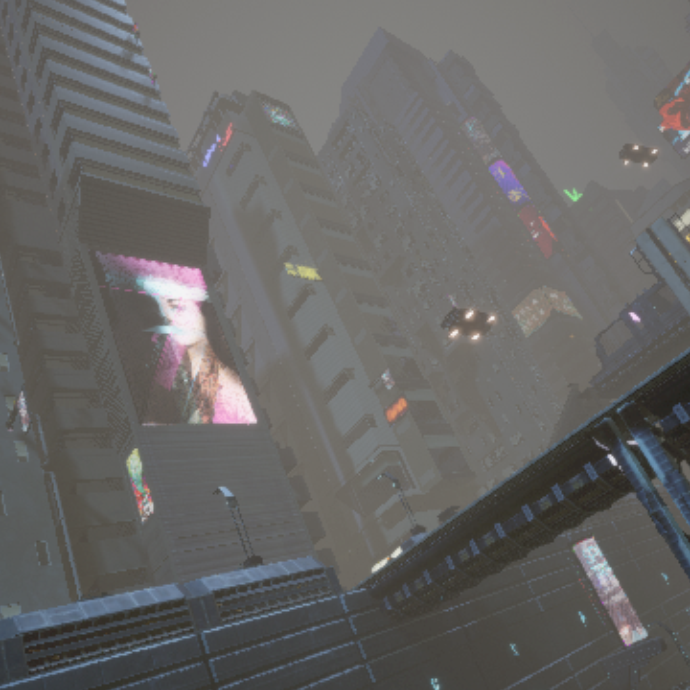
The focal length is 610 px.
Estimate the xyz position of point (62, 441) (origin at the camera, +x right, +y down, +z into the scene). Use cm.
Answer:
(-1691, 618, 3835)

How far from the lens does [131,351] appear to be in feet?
204

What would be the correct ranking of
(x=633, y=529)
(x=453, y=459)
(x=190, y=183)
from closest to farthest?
(x=633, y=529)
(x=190, y=183)
(x=453, y=459)

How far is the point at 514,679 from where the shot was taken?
2584 cm

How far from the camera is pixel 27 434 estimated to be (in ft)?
115

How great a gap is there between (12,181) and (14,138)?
18.3ft

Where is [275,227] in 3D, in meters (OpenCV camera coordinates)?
(-7.98, -13.41, 78.35)

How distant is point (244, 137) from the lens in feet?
285

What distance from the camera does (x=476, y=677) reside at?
2452 centimetres

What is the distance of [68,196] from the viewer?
47063mm

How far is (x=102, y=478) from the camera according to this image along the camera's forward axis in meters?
37.2

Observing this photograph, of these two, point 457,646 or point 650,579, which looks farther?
point 650,579

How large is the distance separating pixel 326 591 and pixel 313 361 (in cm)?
4737

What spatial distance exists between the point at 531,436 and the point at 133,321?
45.6 m

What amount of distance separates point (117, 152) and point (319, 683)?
41.3 meters

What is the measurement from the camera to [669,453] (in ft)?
55.8

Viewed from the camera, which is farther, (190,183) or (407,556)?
(190,183)

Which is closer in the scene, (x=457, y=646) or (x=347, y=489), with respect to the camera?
(x=457, y=646)

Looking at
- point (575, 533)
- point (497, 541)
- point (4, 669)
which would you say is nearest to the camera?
point (4, 669)

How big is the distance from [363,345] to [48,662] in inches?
2102

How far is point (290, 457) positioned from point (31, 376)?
59.0ft

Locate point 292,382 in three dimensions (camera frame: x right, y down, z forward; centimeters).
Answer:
(-593, 495, 7356)

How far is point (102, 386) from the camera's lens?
134ft
